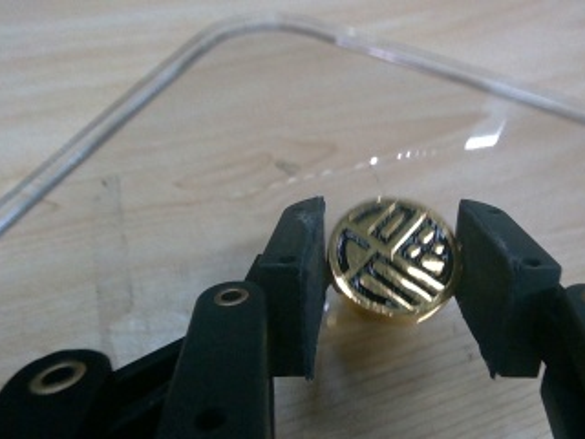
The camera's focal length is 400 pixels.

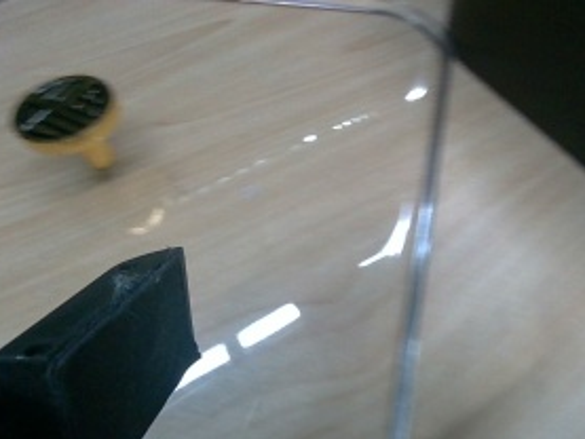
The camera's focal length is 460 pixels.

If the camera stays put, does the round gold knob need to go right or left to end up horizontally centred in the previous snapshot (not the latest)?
left
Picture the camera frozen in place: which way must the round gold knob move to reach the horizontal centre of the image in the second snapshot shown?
right
